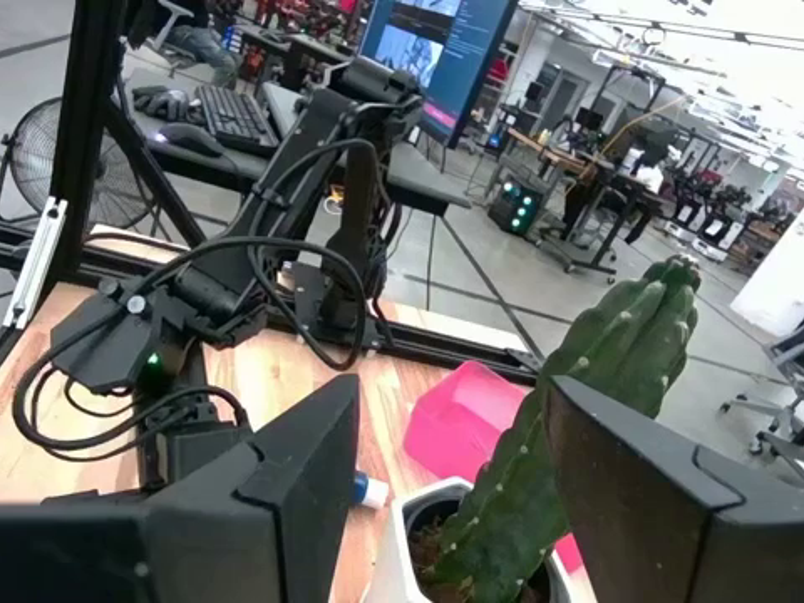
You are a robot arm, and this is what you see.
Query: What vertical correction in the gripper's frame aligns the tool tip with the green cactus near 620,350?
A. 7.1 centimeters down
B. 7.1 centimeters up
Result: A
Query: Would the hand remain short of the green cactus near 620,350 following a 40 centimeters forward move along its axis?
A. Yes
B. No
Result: B
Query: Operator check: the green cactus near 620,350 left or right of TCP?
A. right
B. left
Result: A
